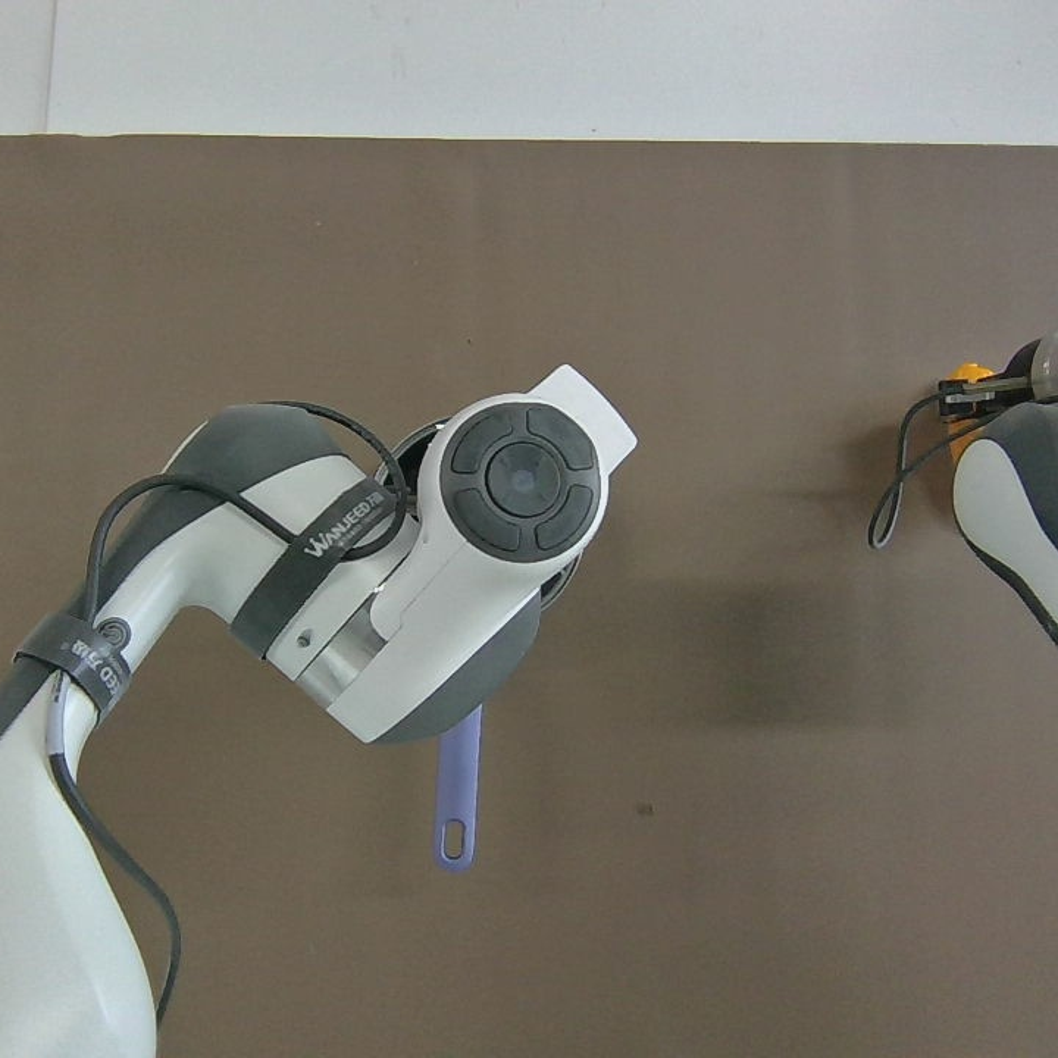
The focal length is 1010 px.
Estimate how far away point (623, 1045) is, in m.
0.823
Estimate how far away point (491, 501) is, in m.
0.418
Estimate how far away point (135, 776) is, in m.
0.848
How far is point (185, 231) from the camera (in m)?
0.920
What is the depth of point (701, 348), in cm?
90.1
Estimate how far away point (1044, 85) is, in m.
0.950
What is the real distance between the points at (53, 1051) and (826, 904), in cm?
68.7
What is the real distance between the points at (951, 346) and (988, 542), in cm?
37.8
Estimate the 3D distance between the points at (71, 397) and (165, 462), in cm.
10.3
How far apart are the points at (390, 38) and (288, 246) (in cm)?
22.3
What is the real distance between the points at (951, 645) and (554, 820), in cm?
37.5
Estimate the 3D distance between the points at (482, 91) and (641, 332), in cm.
27.5
